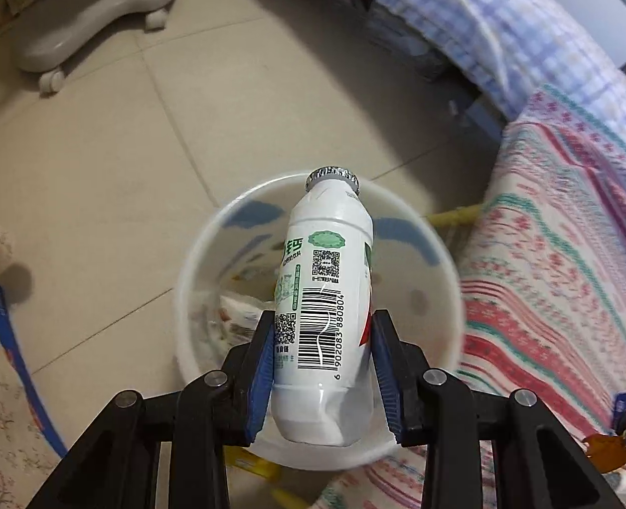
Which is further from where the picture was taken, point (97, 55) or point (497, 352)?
point (97, 55)

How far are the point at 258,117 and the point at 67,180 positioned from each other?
0.401 m

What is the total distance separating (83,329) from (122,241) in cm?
16.0

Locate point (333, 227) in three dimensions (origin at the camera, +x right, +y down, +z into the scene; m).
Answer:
(0.007, -0.009, 0.103)

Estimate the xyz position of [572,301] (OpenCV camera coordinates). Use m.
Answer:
(0.241, 0.047, 0.211)

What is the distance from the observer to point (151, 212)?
0.462 metres

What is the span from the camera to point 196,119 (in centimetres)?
53.3

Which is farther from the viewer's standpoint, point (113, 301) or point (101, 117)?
point (101, 117)

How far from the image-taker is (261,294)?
1.060 feet

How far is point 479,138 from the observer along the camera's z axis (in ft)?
2.420

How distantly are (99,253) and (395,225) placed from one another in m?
0.457

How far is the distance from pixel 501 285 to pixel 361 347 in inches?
6.55

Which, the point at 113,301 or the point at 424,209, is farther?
the point at 424,209

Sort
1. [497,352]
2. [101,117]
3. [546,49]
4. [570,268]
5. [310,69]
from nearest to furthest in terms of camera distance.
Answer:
[497,352] → [570,268] → [546,49] → [101,117] → [310,69]

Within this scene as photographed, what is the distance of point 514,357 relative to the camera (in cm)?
18.4

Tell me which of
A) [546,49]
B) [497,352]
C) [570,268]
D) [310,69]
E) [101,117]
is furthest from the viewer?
[310,69]

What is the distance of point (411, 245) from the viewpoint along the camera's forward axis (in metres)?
0.218

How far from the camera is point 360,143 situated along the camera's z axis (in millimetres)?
613

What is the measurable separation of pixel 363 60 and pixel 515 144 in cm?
58.8

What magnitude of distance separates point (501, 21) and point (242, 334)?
59.0 cm

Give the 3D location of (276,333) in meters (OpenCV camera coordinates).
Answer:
(-0.012, 0.026, 0.098)

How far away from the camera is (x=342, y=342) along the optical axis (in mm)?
93

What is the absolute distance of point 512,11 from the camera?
308 mm
